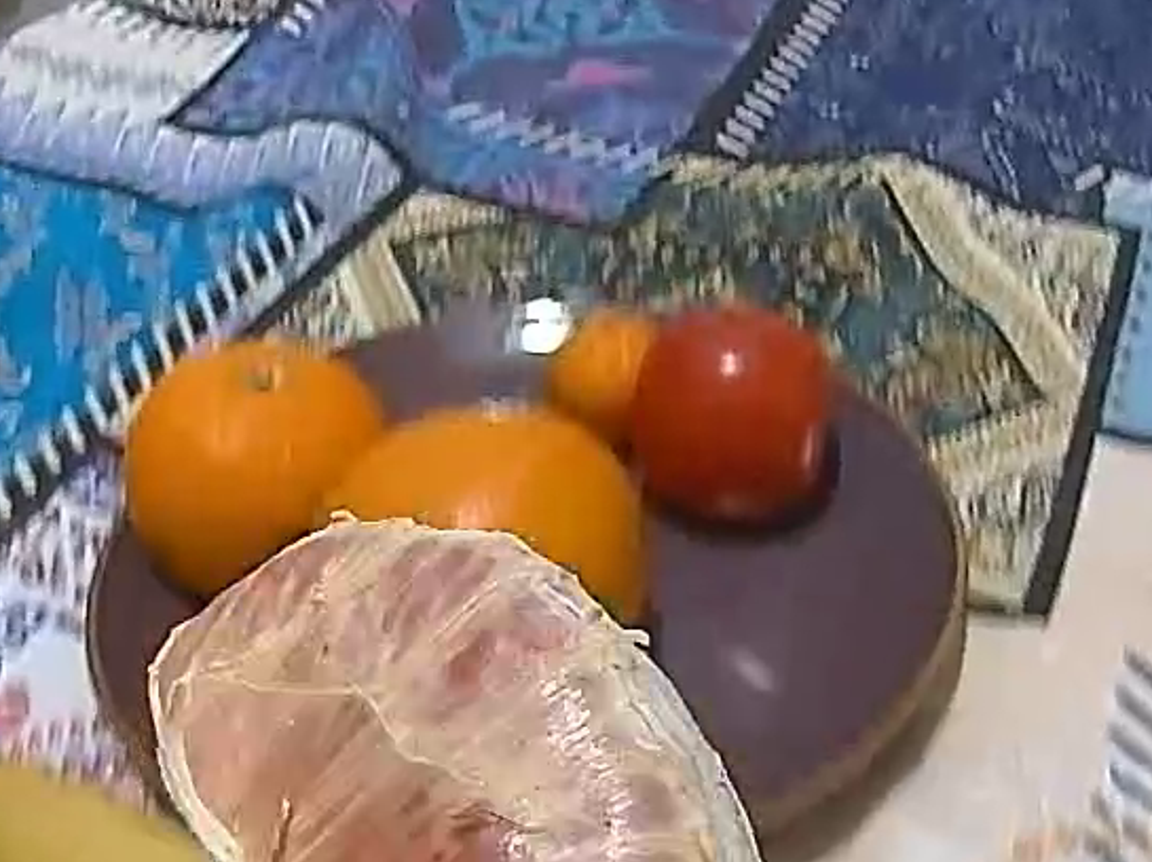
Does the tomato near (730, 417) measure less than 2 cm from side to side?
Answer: Nope.
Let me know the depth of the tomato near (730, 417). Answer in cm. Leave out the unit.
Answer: 28
